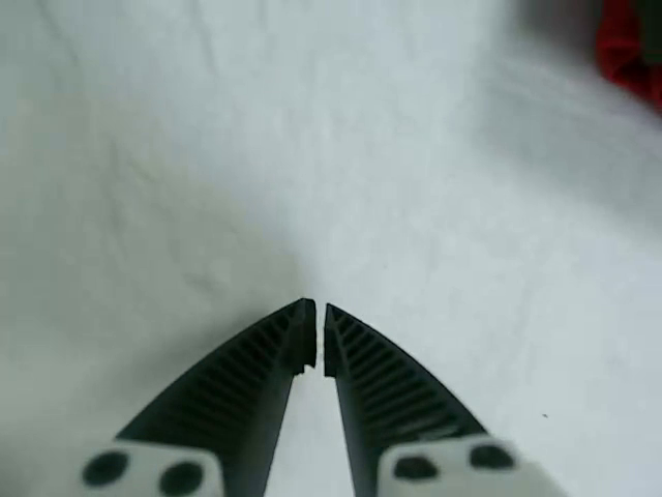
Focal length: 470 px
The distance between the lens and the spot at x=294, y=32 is 5.2 inches.
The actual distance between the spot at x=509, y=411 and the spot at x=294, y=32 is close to 5.0 inches.
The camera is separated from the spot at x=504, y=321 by 5.6 inches.
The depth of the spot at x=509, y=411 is 5.6 inches.
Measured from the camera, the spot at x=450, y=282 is 5.5 inches away.
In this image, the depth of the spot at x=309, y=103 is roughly 5.2 inches.
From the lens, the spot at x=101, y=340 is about 4.9 inches away.
